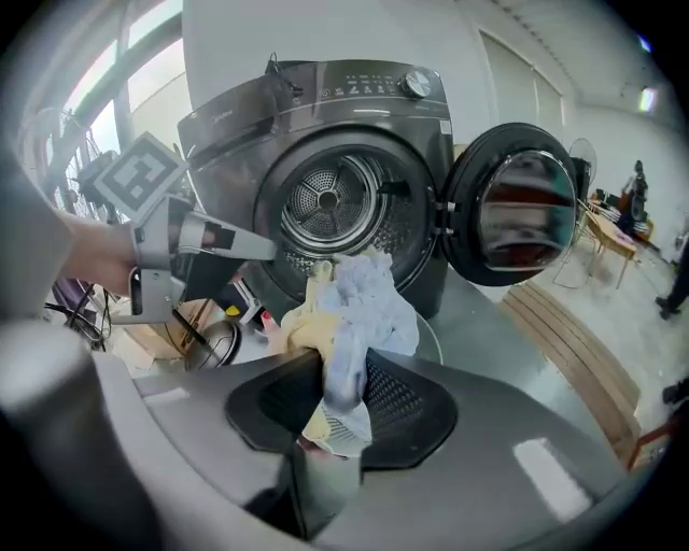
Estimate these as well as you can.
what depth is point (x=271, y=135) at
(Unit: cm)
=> I'd say 21.7 cm.
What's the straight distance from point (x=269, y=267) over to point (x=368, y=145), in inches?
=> I'd say 13.3 in.
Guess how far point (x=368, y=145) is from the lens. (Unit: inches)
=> 10.7 in from the camera.
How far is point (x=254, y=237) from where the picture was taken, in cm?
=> I'd estimate 15.7 cm.
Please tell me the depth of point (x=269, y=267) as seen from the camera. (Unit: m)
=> The depth is 0.360 m.
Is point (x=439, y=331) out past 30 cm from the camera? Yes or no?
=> Yes.
